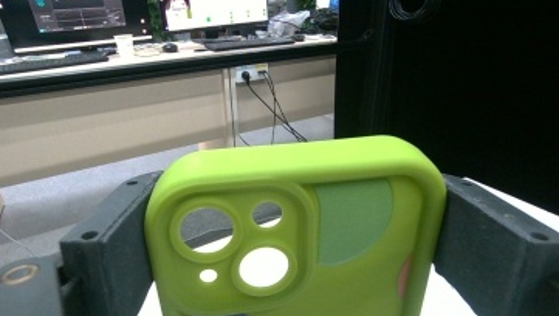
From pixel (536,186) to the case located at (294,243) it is 125.8cm.
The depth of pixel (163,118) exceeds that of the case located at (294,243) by 142.8cm.
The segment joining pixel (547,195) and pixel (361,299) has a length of 123.8cm.
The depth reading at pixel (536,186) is 106.3cm.
